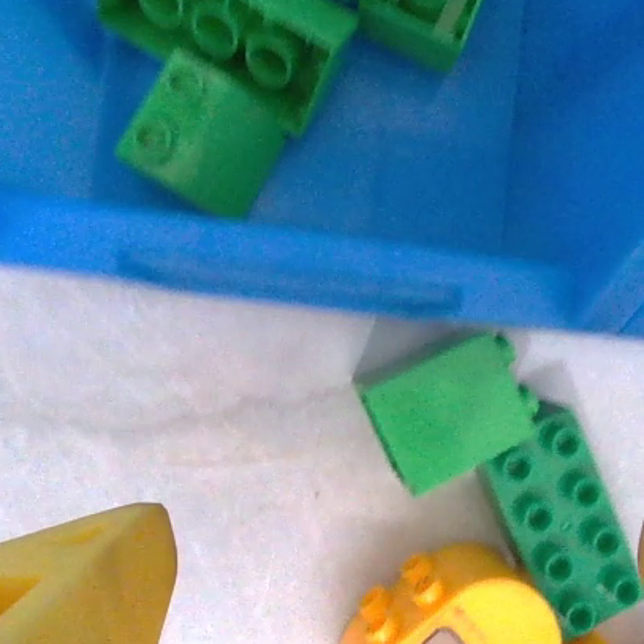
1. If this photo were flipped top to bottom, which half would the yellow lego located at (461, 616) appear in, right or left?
right
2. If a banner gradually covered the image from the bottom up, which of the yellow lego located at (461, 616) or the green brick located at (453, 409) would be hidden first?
the yellow lego
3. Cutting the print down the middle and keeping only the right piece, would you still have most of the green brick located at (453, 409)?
yes
